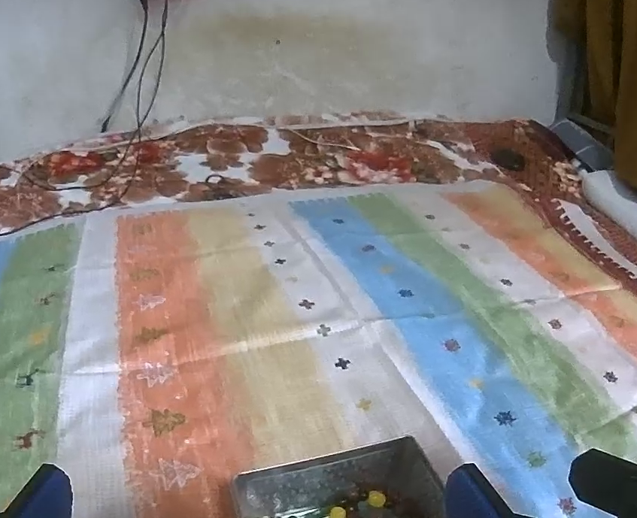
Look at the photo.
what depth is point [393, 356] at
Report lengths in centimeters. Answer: 49.4cm
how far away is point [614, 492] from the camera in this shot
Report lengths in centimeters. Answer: 10.3cm
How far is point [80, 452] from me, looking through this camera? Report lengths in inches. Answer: 13.4in
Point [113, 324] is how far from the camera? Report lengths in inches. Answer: 20.0in
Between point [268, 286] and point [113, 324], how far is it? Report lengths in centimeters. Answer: 20.4cm
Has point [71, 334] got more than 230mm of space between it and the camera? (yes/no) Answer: Yes
